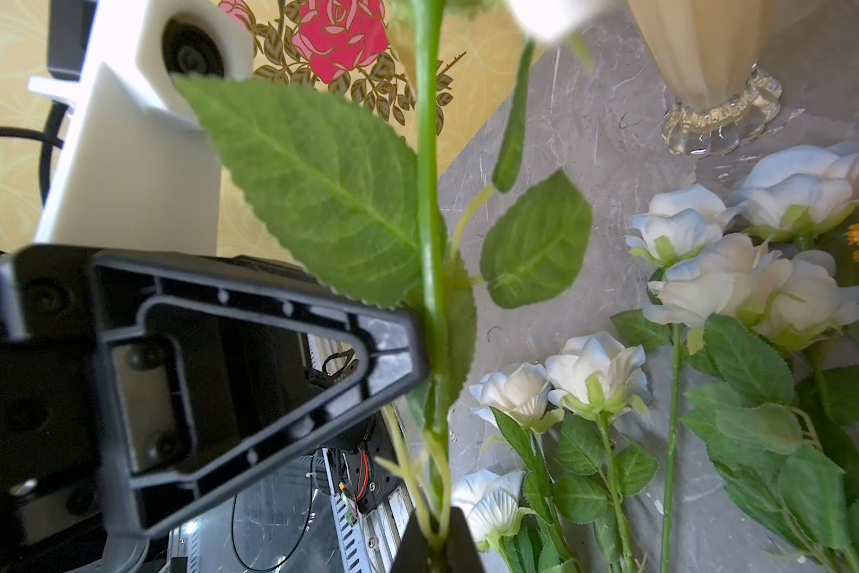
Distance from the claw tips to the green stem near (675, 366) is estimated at 11 inches.
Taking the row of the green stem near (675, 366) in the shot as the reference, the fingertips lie below it.
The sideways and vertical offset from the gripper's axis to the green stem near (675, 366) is 8 inches to the right and 3 inches down.
